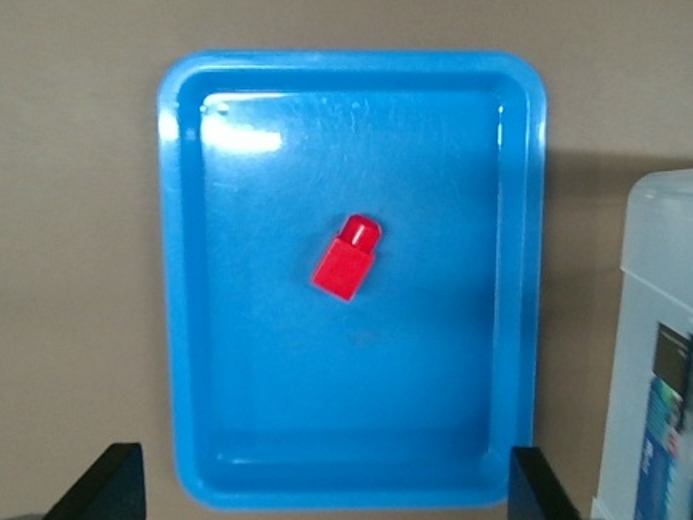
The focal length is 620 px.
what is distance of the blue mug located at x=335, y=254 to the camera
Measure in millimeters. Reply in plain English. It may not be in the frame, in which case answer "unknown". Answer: unknown
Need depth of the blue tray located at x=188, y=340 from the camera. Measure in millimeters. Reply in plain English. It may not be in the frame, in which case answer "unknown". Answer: About 455 mm from the camera.
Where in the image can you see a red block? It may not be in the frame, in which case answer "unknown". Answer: x=348, y=256
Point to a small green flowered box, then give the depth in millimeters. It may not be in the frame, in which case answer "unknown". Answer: unknown
